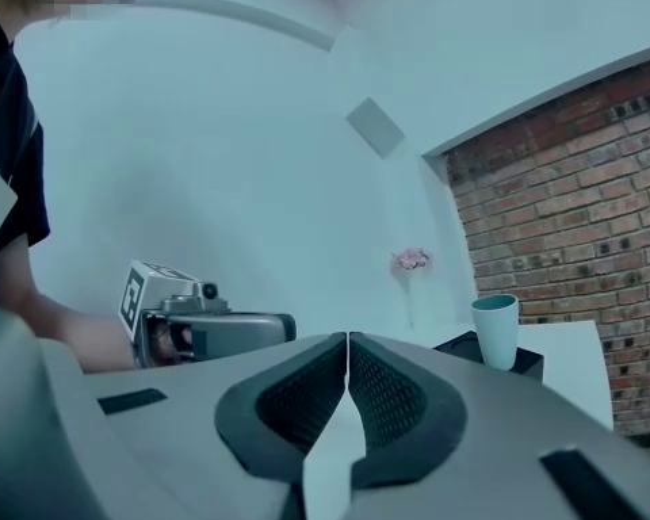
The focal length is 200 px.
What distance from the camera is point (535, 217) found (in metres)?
0.463

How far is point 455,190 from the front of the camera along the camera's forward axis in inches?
27.14

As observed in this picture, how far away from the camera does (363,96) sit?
1.866 feet

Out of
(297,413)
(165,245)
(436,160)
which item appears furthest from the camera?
(436,160)

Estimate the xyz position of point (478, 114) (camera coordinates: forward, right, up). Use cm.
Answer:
(43.8, 48.5, 45.1)

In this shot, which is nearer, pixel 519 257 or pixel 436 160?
pixel 519 257

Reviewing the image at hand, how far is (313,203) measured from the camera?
0.593 metres

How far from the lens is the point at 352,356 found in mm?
107

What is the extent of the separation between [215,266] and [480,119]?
86.8 centimetres

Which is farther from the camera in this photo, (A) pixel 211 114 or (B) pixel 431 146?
(B) pixel 431 146

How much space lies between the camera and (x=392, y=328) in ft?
2.256

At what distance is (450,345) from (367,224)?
17.56 inches

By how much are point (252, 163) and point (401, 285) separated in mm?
633

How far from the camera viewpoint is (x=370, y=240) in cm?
68.0

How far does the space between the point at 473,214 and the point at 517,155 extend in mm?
278

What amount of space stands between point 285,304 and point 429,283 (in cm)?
47.7

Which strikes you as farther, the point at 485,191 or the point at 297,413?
the point at 485,191

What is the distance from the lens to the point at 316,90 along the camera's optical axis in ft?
2.062

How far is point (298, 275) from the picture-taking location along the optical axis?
557mm

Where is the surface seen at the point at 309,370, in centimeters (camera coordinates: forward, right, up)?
(8.6, -0.7, -4.8)

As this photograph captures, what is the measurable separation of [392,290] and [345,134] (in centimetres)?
60.2

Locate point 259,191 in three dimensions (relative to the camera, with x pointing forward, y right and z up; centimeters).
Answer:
(52.1, -17.9, 17.9)

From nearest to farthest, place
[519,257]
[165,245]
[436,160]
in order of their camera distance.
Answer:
[165,245]
[519,257]
[436,160]
